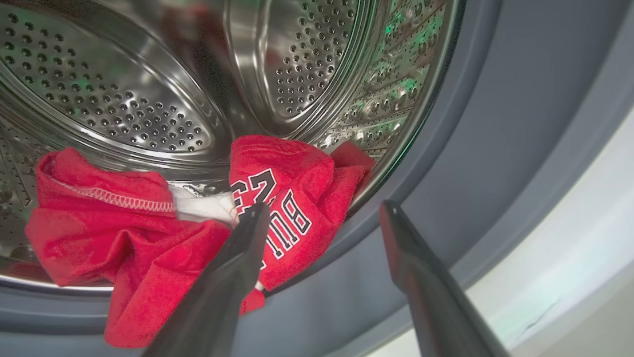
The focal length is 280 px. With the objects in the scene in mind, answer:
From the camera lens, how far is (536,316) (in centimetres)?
14.5

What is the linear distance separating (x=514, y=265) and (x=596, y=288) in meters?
0.048

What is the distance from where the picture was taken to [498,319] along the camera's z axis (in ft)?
0.488

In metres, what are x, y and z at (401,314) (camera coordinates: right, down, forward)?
(0.035, 0.057, 0.114)

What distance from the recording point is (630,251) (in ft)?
0.394

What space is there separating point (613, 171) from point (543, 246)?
43 millimetres

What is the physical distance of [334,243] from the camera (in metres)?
0.143

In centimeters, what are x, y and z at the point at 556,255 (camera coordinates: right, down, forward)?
(11.7, 3.8, 12.9)

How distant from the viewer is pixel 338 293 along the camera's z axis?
0.134 m

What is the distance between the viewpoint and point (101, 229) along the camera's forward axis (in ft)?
0.489

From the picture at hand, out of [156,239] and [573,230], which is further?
[156,239]

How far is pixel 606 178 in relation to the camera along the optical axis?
10.2 cm

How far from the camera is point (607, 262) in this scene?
12.5 centimetres

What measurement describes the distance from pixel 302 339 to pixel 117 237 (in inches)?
4.41

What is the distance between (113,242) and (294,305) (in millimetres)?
103

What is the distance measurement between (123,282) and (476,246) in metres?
0.172

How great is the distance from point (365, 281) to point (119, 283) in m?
0.131

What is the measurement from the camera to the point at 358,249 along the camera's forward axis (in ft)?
0.443

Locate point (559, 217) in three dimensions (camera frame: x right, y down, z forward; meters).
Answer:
(0.104, 0.017, 0.114)

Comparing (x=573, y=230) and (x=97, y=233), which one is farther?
(x=97, y=233)
